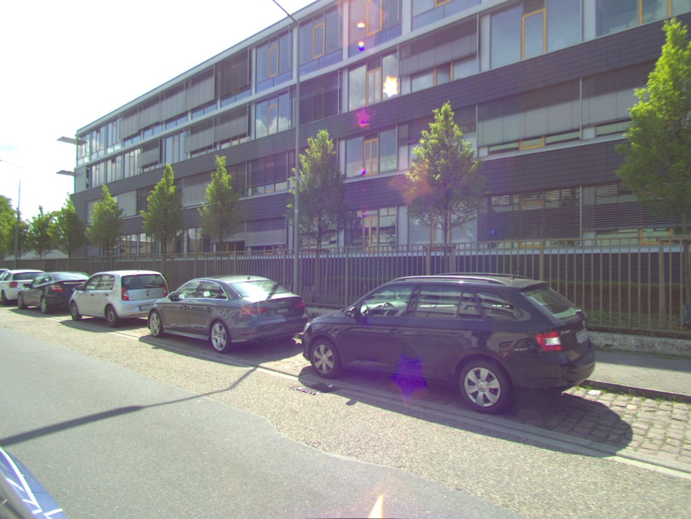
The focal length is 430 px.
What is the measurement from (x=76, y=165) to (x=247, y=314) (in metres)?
50.6

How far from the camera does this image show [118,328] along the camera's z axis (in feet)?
35.5

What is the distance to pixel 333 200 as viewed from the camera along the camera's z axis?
13.9m

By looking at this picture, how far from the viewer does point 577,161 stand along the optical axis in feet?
49.9

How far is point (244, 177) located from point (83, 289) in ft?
56.4

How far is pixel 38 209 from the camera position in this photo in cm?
3346

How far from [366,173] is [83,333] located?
1508 cm

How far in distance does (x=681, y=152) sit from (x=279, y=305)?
26.4 feet

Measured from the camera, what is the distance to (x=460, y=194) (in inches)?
414

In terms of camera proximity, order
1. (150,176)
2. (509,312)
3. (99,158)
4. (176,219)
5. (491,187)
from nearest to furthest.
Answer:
(509,312) → (491,187) → (176,219) → (150,176) → (99,158)

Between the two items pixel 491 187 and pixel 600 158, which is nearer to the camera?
pixel 491 187

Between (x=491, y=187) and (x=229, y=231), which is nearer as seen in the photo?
(x=491, y=187)

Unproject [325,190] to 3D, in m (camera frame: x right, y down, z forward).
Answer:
(-0.61, -2.13, 13.82)

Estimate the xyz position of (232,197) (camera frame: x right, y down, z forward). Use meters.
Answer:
(-4.59, -2.44, 17.69)

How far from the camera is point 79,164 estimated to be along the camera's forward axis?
4803 centimetres

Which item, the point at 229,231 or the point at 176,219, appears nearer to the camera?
the point at 229,231

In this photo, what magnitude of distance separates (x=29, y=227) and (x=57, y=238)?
1147 centimetres

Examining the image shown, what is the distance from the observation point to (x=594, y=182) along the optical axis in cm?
1509

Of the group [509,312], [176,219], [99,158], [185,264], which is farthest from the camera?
[99,158]

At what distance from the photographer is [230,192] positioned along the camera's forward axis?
18.2 metres

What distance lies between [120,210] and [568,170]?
2359 centimetres

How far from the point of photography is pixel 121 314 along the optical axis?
38.3 feet

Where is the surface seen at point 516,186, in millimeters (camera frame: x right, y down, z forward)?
(6720, -2797, 16656)
